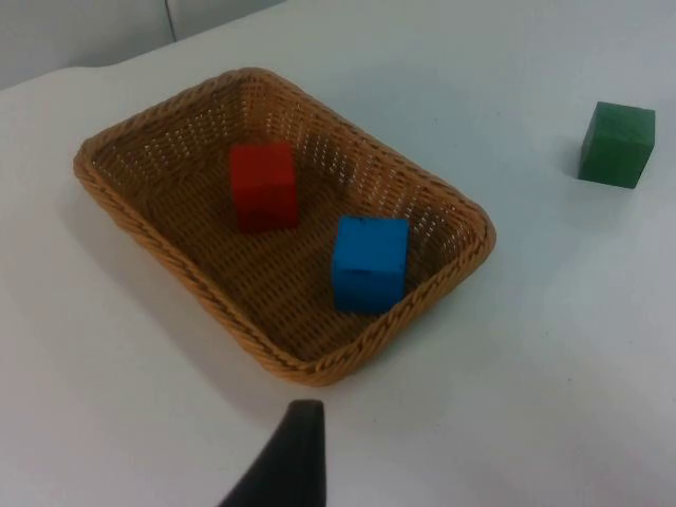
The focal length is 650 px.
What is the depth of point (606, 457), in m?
0.41
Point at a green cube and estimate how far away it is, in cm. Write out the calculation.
Location: (618, 145)
Endpoints: (611, 184), (624, 105)
Size in the image = √((624 - 611)² + (184 - 105)²) = 80 px
True size ≈ 6.7 cm
Distance = focal length × true size / size in the image = 650 × 6.7 / 80 = 54.4 cm
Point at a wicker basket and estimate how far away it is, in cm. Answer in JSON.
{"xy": [153, 169], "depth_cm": 54.7}
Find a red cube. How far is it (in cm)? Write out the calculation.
Location: (261, 168)
Endpoints: (259, 144), (267, 230)
Size in the image = √((267 - 259)² + (230 - 144)²) = 86 px
True size ≈ 6.7 cm
Distance = focal length × true size / size in the image = 650 × 6.7 / 86 = 50.6 cm
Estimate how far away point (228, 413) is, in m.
0.43
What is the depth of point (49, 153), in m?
0.60
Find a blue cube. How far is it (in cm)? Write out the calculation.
Location: (370, 252)
Endpoints: (365, 313), (372, 218)
Size in the image = √((372 - 365)² + (313 - 218)²) = 95 px
True size ≈ 6.8 cm
Distance = focal length × true size / size in the image = 650 × 6.8 / 95 = 46.5 cm
